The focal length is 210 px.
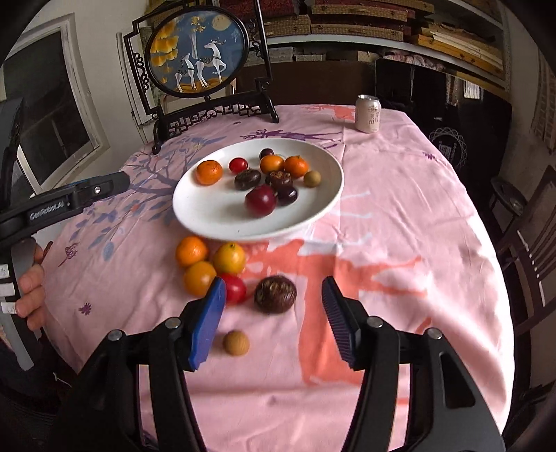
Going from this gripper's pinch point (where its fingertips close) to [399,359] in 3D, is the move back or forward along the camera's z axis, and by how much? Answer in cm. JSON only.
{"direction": "back", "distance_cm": 7.7}

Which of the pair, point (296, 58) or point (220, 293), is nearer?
point (220, 293)

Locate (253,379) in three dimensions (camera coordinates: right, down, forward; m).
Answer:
(-0.019, 0.134, 0.152)

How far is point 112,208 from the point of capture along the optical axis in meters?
0.379

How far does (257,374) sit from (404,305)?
0.153m

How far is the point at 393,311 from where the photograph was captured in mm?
174

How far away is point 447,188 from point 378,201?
149mm

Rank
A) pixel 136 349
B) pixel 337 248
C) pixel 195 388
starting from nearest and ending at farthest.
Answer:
pixel 136 349, pixel 195 388, pixel 337 248

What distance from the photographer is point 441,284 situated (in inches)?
7.04

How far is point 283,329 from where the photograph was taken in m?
0.186

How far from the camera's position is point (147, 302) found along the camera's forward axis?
0.707 feet

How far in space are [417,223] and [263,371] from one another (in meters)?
0.256

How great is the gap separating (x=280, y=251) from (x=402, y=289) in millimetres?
143

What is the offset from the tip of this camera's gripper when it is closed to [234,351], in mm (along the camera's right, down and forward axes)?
(-36, 70, 31)

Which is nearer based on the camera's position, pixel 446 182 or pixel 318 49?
pixel 446 182

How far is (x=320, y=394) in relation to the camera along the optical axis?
132mm

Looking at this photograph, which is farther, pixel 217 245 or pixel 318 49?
pixel 318 49

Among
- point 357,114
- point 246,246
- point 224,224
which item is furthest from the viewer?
point 357,114

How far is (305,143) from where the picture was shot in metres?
0.366

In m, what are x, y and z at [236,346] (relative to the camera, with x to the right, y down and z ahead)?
(-0.033, 0.102, 0.161)

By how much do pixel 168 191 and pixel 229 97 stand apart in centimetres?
36.7

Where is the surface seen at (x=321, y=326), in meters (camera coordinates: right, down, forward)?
(0.043, 0.092, 0.181)

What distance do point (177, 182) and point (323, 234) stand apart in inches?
12.06

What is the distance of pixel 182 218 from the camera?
267 mm

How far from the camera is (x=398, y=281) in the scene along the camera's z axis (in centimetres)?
18.7

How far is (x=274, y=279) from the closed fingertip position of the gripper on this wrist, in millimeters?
75

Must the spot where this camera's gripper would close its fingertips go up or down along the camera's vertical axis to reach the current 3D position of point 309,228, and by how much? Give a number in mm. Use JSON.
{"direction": "up", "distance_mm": 35}
